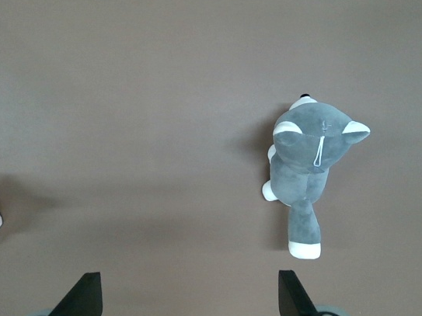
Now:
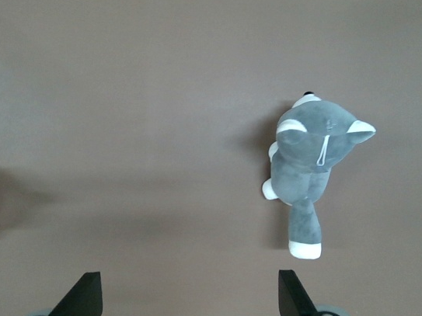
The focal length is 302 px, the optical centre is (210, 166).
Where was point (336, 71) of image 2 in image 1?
[332, 73]
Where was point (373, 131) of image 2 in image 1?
[368, 131]
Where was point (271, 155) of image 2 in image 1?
[270, 157]
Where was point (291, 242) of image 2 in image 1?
[290, 243]
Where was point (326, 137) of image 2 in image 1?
[322, 137]
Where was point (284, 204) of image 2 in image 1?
[284, 205]
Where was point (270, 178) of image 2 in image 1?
[270, 180]
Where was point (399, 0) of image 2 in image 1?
[393, 2]
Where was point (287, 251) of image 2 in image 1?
[287, 252]
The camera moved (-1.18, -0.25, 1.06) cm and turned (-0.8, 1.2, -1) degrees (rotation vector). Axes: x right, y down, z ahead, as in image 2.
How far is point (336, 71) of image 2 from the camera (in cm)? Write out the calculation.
Same point in image 1: (332, 73)
Lens distortion: small
Without the rotation = (332, 73) rotated by (0.8, -1.2, 1) degrees = (327, 71)
Parallax in x = 327 - 336 = -9 px, too small to triangulate
Depth by eye ≈ 57.1 cm
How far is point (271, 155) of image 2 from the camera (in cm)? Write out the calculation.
Same point in image 1: (270, 157)
Lens distortion: small
Without the rotation = (270, 157) rotated by (0.8, -1.2, 1) degrees = (264, 154)
Parallax in x = 264 - 271 = -7 px, too small to triangulate
Depth by eye ≈ 56.2 cm
